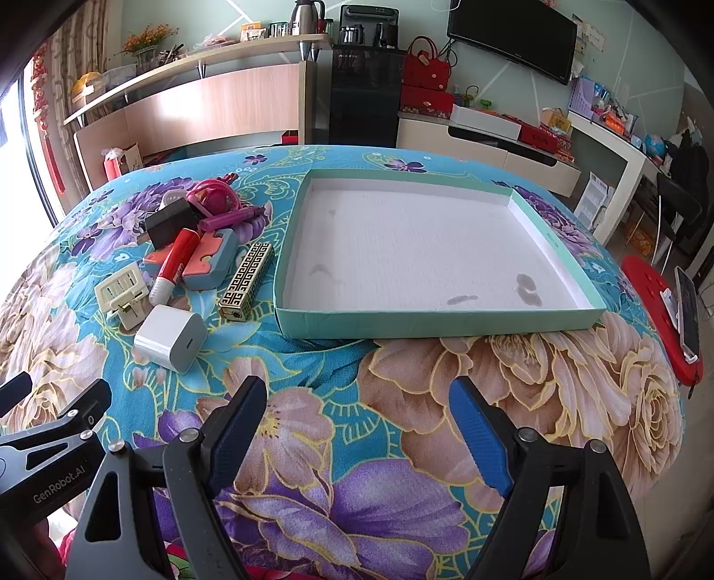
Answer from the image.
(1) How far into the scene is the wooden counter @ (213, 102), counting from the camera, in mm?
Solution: The camera is 1025 mm from the wooden counter @ (213, 102).
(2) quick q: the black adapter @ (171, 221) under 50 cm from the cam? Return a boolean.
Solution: true
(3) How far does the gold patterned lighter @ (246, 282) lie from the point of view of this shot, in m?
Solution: The depth is 0.200 m.
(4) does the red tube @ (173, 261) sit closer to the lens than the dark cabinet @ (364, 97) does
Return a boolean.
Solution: true
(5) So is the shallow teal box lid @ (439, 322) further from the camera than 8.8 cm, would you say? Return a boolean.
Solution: true
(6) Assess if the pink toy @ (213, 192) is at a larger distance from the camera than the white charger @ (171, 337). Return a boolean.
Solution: true
